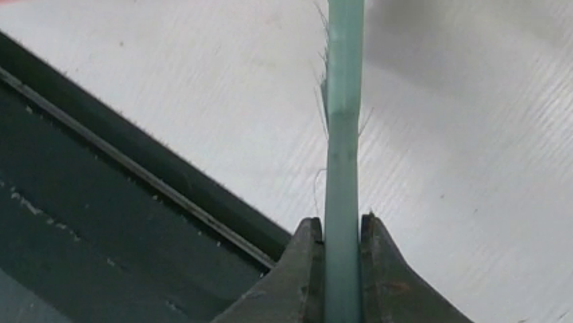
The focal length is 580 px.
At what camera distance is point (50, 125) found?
0.41 m

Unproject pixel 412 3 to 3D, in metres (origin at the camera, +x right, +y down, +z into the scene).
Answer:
(0.069, -0.087, 0.310)

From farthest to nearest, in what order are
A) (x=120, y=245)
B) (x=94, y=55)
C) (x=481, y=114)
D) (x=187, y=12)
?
1. (x=120, y=245)
2. (x=94, y=55)
3. (x=187, y=12)
4. (x=481, y=114)

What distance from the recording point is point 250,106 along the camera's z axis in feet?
1.17

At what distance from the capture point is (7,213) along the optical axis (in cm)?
44.1

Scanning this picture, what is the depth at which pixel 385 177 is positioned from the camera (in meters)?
0.34

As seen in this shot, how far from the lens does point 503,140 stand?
31.3 centimetres

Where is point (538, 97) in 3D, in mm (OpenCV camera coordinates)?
(137, -35, 301)

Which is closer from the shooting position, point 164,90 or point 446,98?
point 446,98

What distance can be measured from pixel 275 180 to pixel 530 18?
0.18 meters

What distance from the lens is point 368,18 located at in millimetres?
321

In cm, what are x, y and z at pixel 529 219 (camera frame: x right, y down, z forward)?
(14.0, 3.3, 32.0)

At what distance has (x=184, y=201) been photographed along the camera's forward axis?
39.8cm

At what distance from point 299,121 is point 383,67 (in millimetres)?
60

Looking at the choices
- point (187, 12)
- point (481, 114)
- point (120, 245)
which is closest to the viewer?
point (481, 114)

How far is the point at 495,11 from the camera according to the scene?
297 millimetres

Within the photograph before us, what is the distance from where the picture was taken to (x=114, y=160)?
0.41 meters

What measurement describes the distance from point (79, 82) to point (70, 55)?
0.02 metres

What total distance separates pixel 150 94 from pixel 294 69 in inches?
3.82

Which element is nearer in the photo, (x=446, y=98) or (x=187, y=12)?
(x=446, y=98)

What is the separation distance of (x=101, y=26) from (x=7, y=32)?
0.232 feet

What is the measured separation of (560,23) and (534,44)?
16 mm

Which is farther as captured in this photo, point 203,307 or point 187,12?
point 203,307
